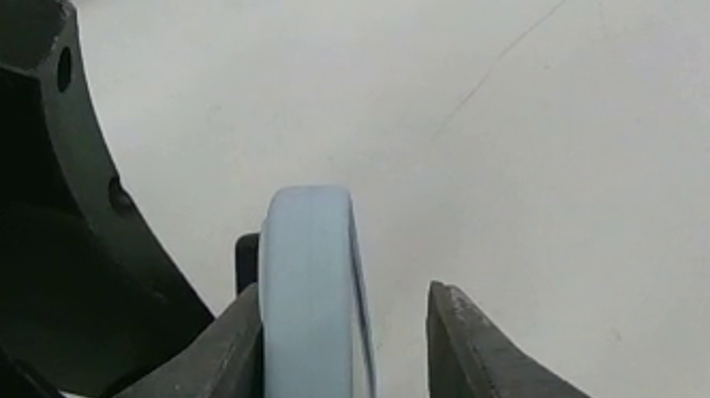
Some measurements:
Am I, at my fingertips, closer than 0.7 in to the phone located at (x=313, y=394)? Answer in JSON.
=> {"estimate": false}
